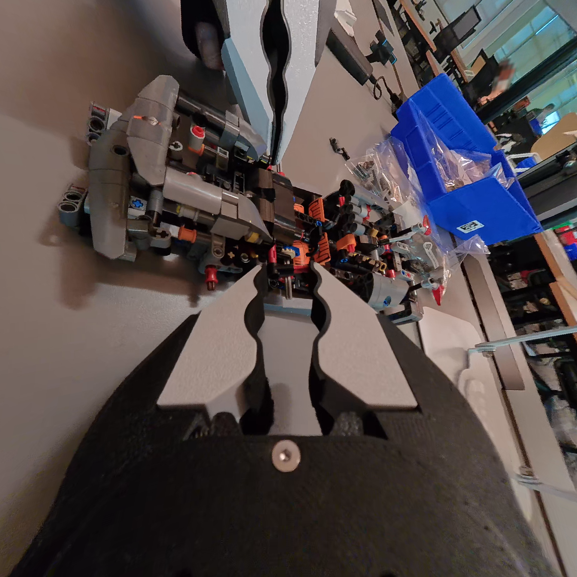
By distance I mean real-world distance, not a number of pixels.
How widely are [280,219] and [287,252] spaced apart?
0.076ft

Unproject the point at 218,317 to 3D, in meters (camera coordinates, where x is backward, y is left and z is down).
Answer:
(-0.091, 0.026, 0.011)

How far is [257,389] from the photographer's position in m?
0.07

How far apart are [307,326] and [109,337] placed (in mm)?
124

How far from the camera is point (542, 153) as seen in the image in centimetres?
151.8

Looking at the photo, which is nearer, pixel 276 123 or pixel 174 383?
pixel 174 383

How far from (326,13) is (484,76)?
18.602 feet

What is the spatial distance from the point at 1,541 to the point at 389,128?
626mm

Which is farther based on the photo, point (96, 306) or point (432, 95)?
point (432, 95)

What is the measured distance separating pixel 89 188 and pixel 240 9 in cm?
12.7

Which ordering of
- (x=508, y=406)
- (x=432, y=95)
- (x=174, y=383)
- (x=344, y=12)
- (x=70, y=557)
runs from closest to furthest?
(x=70, y=557) → (x=174, y=383) → (x=508, y=406) → (x=432, y=95) → (x=344, y=12)

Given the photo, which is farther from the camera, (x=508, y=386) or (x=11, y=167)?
(x=508, y=386)

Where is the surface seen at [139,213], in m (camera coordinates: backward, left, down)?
(-0.126, 0.078, -0.039)

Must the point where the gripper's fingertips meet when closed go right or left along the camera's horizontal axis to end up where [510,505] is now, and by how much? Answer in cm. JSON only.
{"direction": "right", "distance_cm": 4.2}

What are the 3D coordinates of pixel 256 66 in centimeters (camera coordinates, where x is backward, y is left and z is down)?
(-14.3, 1.9, -13.1)

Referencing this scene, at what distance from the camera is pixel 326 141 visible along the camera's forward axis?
30.6 cm

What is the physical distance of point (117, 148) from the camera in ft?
0.38

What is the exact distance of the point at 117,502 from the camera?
43mm

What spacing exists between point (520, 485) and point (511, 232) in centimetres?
41.6

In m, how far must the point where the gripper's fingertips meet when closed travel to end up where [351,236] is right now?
0.05

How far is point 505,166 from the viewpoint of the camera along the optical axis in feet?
1.72

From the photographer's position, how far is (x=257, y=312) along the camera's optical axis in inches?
4.04

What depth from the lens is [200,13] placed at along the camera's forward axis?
15.3 centimetres

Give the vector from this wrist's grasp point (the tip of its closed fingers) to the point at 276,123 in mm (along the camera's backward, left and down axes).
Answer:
(-11, 9, -96)

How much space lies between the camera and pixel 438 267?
1.071 ft

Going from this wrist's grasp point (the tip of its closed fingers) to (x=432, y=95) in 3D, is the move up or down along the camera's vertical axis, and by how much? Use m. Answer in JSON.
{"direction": "up", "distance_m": 0.310}

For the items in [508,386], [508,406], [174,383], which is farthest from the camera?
[508,386]
